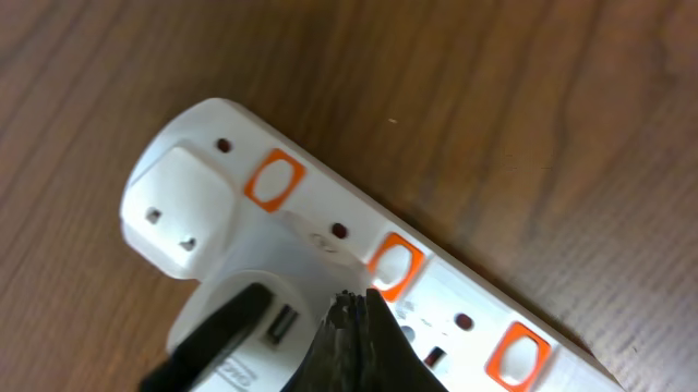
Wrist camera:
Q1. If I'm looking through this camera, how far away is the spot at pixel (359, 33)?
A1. It's about 0.144 m away.

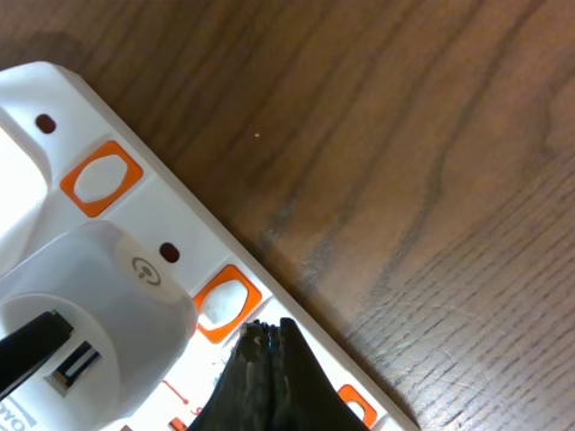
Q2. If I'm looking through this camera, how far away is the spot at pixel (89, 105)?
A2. It's about 0.118 m away.

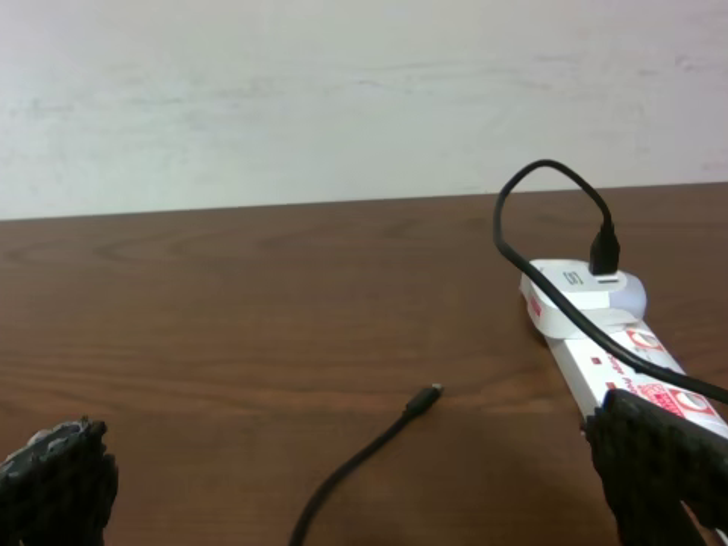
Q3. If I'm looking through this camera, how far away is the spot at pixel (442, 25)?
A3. It's about 0.516 m away.

